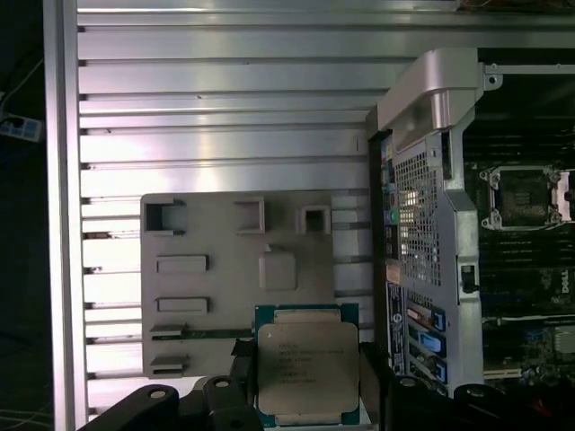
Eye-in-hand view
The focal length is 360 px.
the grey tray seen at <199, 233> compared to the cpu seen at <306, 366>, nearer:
The cpu.
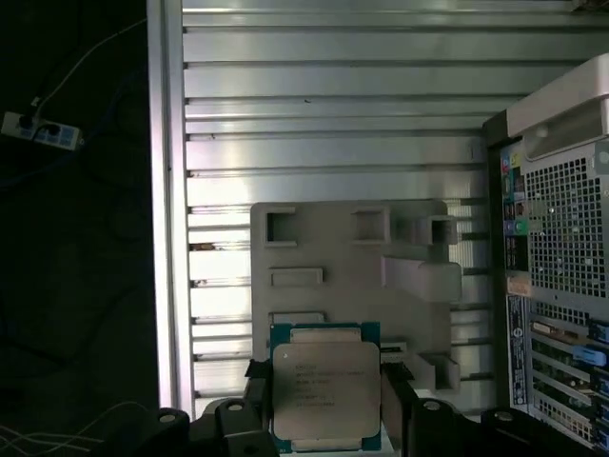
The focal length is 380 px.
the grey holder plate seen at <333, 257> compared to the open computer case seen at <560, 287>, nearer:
The open computer case.
